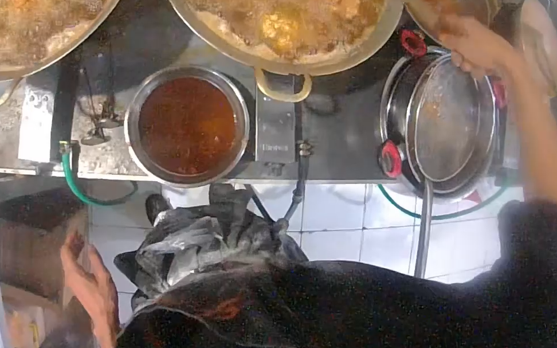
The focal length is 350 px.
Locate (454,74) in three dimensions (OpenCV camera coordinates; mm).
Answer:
(470, -248, 814)

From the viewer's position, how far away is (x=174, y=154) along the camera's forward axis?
2.408 feet

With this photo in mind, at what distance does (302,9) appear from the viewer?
58.0 centimetres

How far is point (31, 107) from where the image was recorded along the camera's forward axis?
616 millimetres

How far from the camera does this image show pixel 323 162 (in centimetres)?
82.9

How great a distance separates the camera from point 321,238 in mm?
1626

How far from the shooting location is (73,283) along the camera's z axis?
45.8 centimetres

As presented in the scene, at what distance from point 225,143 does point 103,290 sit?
405 mm

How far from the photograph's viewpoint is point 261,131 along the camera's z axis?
74.5 centimetres

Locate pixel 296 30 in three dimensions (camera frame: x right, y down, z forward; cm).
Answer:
(3.6, -25.0, 58.2)

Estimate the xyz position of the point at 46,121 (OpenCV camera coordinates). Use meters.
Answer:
(-0.498, -0.103, 0.632)

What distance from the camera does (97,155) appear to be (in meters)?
0.718

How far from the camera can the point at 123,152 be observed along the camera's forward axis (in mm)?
736

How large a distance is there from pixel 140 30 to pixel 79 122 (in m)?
0.269
